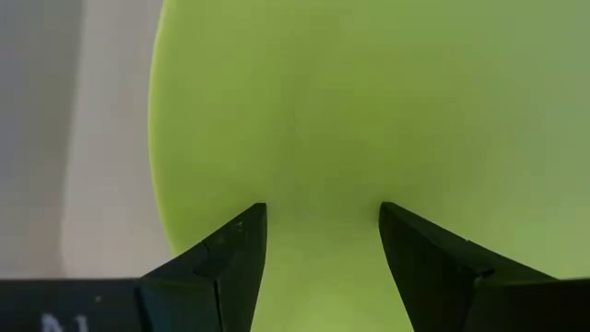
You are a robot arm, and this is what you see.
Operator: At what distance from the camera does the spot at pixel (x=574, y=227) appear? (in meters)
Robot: 0.104
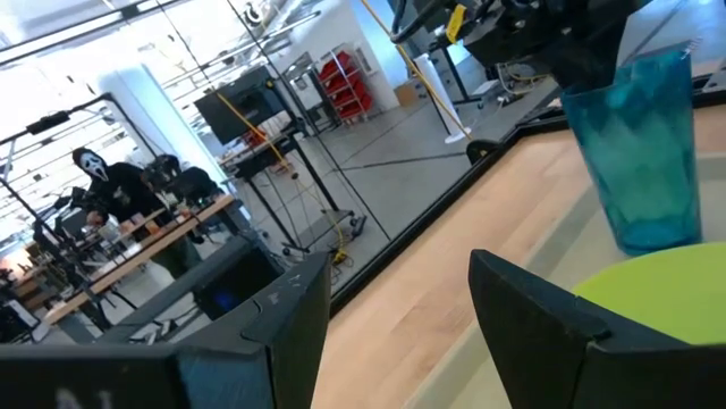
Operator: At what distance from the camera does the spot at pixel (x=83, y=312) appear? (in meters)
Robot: 2.220
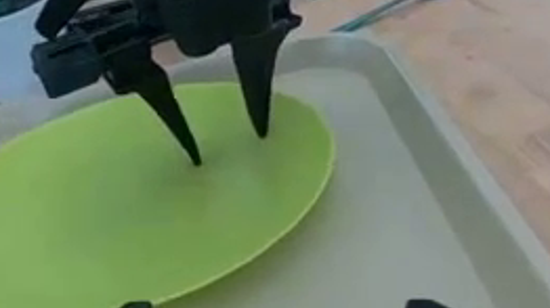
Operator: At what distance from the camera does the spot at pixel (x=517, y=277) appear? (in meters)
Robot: 0.293
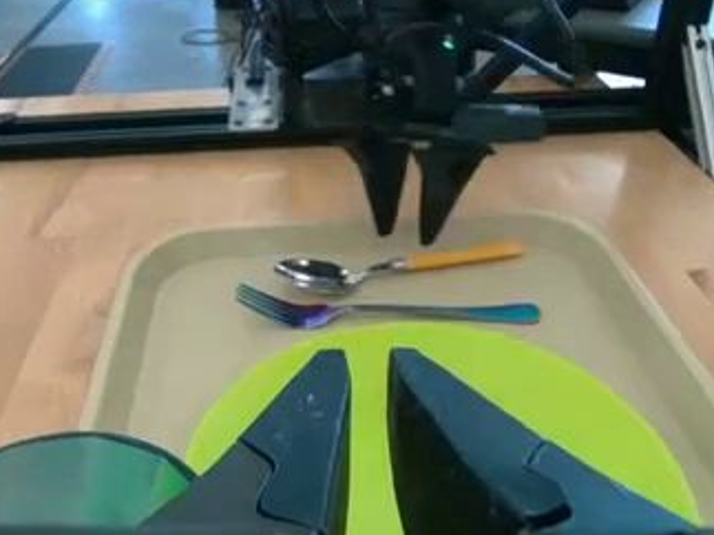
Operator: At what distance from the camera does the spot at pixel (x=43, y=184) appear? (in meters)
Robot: 0.670
